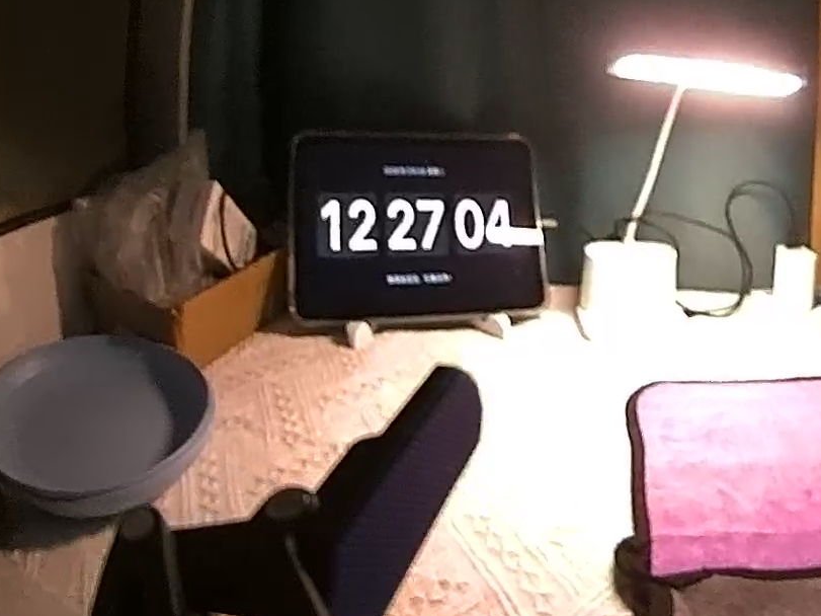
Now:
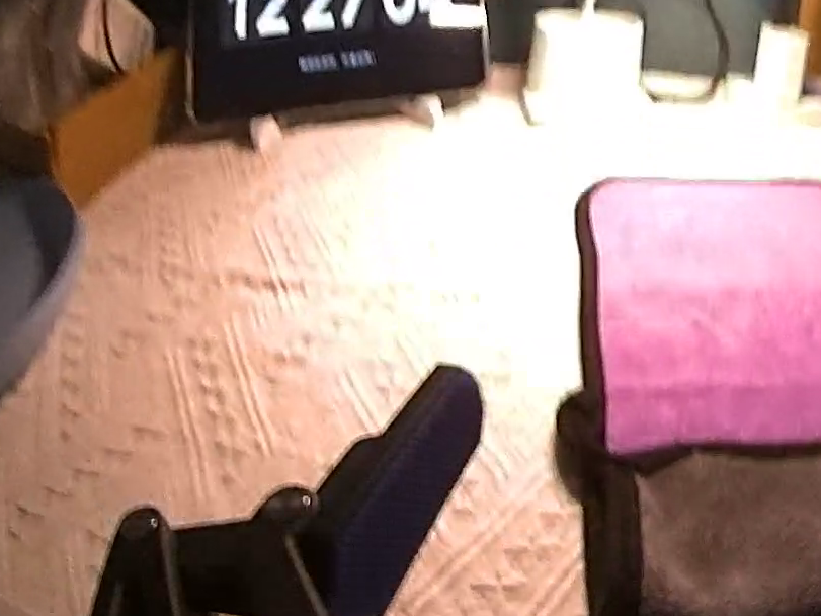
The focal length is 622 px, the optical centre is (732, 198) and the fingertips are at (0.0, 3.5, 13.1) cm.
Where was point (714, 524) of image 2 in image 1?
out of view
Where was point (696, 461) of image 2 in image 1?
[717, 580]
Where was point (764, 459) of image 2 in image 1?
[768, 579]
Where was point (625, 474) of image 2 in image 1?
[663, 589]
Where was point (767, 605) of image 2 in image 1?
out of view
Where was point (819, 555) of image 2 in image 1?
out of view
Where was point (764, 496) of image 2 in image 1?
[765, 603]
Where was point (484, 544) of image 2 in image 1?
out of view
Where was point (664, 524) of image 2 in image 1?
out of view
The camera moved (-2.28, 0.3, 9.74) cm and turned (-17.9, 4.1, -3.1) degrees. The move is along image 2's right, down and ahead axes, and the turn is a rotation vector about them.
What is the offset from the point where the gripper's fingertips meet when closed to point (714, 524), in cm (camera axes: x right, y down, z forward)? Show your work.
In image 1: out of view, so can't triangulate
Depth ≈ 17.9 cm
Right of the camera ≈ -0.6 cm
Down from the camera ≈ 10.4 cm
From the fingertips = (right, down, depth) - fingertips = (-0.6, 10.4, 17.9) - (0.0, 3.5, 13.1) = (-0.6, 6.9, 4.8) cm
Would closing now pinch that exact spot? no
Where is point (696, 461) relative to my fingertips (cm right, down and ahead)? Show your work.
In image 1: (717, 580)
Lens distortion: too large to triangulate
Depth ≈ 20.0 cm
Right of the camera ≈ -1.2 cm
Down from the camera ≈ 9.0 cm
From the fingertips = (right, down, depth) - fingertips = (-1.2, 9.0, 20.0) - (0.0, 3.5, 13.1) = (-1.2, 5.5, 6.9) cm
Would closing now pinch that exact spot? no
